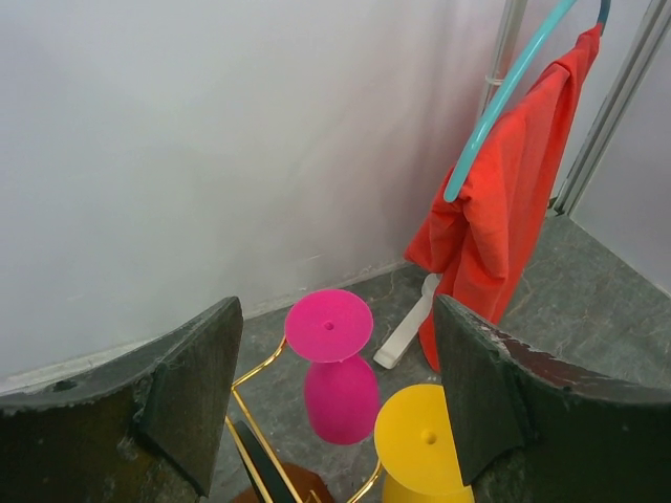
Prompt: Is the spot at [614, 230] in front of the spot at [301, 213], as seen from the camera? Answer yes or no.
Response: no

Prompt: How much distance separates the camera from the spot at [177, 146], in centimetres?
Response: 44.6 centimetres

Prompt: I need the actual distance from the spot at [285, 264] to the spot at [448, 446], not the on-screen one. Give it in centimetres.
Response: 40.8 centimetres

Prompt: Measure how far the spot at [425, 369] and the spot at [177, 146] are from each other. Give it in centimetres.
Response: 45.2 centimetres

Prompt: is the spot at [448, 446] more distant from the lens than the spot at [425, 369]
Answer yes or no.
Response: no

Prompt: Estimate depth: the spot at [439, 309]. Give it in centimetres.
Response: 13.8 centimetres

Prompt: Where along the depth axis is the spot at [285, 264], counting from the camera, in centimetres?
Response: 63.5 centimetres

